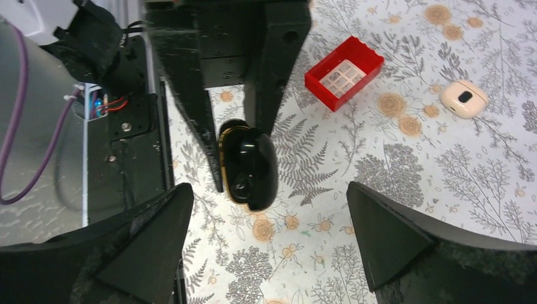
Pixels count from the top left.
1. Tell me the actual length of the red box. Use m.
0.103 m
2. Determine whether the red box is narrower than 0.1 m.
yes
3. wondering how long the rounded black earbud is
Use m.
0.054 m
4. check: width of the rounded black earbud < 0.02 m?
no
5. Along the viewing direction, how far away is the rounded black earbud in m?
0.157 m
